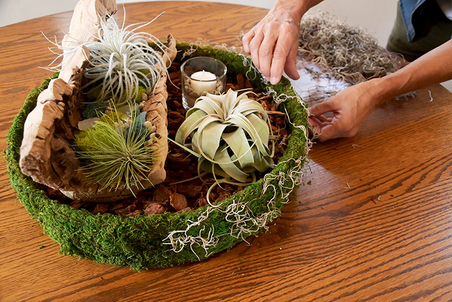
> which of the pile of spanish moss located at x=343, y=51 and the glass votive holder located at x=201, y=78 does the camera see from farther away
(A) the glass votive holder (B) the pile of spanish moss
B
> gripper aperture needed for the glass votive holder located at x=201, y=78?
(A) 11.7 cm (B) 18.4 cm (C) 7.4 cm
C
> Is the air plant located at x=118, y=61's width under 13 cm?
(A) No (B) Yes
A
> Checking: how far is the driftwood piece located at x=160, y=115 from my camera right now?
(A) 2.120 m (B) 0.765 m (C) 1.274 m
B
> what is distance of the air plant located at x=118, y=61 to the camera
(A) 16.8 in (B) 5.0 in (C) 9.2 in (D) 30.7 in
D
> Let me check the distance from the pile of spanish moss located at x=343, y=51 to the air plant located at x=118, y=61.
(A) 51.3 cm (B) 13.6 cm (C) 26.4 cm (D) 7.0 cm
A
